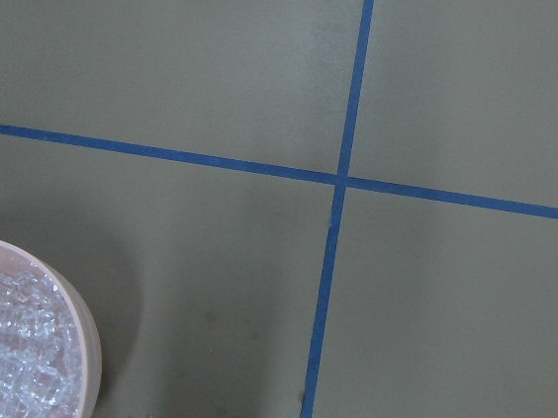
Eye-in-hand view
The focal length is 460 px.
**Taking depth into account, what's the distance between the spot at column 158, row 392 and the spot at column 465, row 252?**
~295 mm

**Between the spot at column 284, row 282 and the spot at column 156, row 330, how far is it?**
~120 mm

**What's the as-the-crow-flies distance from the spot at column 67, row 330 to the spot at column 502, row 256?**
~374 mm

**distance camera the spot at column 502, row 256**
~406 mm

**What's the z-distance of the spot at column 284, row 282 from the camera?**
~411 mm

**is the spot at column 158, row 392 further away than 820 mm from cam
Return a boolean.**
false

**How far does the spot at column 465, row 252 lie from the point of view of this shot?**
~409 mm

